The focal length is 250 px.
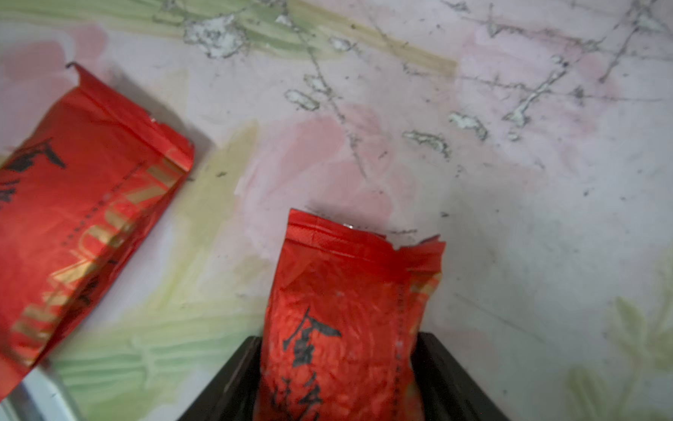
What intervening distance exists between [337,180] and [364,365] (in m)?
0.063

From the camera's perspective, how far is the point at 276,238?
104 millimetres

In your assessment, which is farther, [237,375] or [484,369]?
[484,369]

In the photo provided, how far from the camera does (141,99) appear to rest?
0.359 ft

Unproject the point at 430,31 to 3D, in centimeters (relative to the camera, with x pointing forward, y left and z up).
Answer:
(11.2, -4.3, 7.6)

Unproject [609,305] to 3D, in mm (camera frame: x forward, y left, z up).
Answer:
(101, -109, -35)

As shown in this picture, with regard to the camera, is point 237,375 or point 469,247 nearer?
point 237,375

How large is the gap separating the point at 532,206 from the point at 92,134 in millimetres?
174

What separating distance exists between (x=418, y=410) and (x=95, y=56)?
0.183m

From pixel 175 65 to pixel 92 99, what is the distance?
1.32 inches

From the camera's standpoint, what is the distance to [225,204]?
0.105m

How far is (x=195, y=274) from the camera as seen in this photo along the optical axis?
0.335ft

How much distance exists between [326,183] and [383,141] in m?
0.030

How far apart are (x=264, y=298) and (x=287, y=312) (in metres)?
0.029

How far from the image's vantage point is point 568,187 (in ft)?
0.346

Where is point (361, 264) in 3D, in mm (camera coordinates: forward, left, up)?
(84, -8, -16)

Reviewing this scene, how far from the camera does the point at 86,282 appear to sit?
0.088m

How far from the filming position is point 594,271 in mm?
102

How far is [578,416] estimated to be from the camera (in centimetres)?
9.7

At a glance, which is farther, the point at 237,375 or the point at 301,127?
the point at 301,127

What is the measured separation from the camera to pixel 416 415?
0.079 metres
